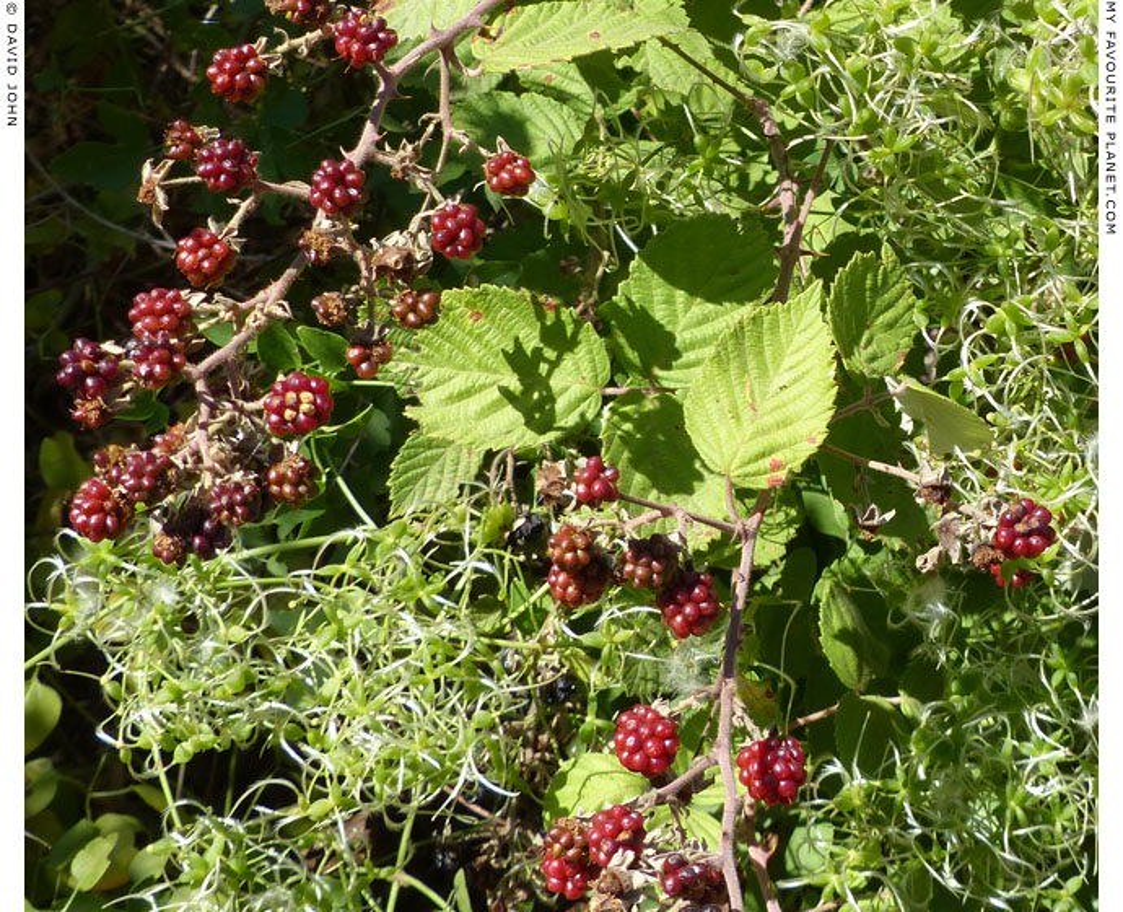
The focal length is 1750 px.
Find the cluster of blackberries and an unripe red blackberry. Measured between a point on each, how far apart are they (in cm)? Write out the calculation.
Cluster of blackberries: at (588, 847), depth: about 35.6 cm
Unripe red blackberry: at (568, 859), depth: about 35.6 cm
Offset in the image plane: about 0.5 cm
Depth offset = 35.6 - 35.6 = 0.0 cm
Total distance = sqrt(offset in the image plane^2 + depth offset^2) = sqrt(0.5^2 + 0.0^2) = 0.5 cm
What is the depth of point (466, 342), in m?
0.415
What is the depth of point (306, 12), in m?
0.390
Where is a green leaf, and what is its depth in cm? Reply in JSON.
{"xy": [505, 370], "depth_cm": 41.6}
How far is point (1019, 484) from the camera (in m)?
0.410
